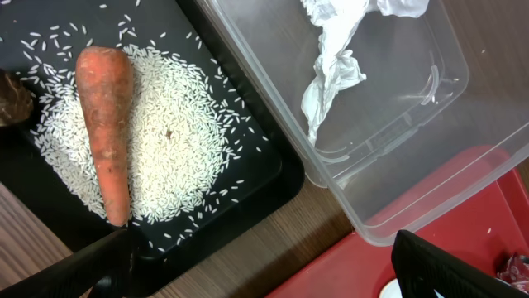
Operator: Is pulling the white tissue seen at (336, 15) to the right in the photo a way to move it away from the carrot seen at (103, 69)? Return JSON.
Robot: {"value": "yes"}
Operator: Is a leftward move in the image the correct choice for getting from the carrot seen at (103, 69) to the white tissue seen at (336, 15)? Return JSON.
Robot: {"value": "no"}
Operator: The black tray seen at (28, 177) sits toward which compass direction, east or west, if this photo was taken with the camera level and looking south? Return JSON.
Robot: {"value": "east"}
Operator: With the gripper at the image centre, which of its sides is more likely to bump the red serving tray seen at (350, 272), right or left? Return JSON.
Robot: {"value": "right"}
